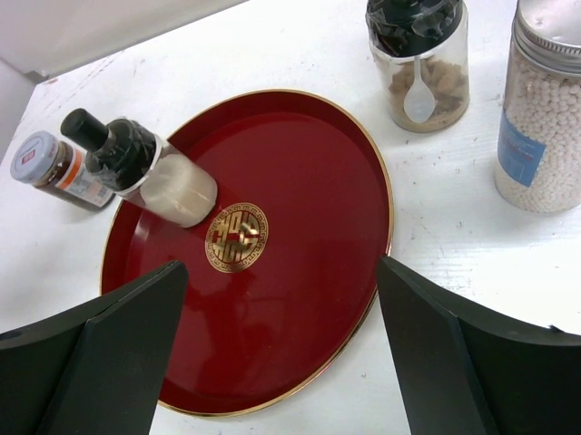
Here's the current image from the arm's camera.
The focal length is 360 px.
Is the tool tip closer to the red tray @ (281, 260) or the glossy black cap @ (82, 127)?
The red tray sits closer.
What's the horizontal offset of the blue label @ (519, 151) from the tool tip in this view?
Close to 13.1 cm to the right.
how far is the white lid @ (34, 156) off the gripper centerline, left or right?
About 26.9 cm to the left.
